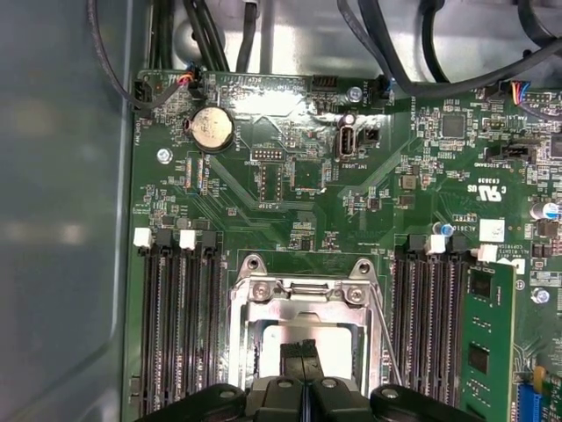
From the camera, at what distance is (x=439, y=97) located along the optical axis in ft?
0.587

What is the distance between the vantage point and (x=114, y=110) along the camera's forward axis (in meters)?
0.159

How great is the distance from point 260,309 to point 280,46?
0.141 metres

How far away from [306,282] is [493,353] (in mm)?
88

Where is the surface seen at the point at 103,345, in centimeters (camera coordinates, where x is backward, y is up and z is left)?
(-15.6, -5.9, 8.0)

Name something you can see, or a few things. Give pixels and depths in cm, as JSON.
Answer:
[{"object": "green card", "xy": [487, 344], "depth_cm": 15.5}, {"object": "cpu cover", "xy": [303, 300], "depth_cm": 16.9}]

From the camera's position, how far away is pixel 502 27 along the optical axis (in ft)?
0.632

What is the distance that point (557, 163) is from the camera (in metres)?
0.180

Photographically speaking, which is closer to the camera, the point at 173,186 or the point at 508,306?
the point at 508,306

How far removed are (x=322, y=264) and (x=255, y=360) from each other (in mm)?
57

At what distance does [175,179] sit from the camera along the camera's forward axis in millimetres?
174

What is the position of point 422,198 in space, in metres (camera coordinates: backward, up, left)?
(-0.178, 0.008, -0.073)

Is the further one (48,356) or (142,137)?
(142,137)

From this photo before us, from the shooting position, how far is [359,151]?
17.7 cm

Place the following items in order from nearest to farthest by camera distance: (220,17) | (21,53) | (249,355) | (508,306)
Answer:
(21,53)
(508,306)
(249,355)
(220,17)

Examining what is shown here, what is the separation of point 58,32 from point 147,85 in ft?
0.175

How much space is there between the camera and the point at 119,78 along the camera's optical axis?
163 millimetres

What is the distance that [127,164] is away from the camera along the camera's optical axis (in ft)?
0.565
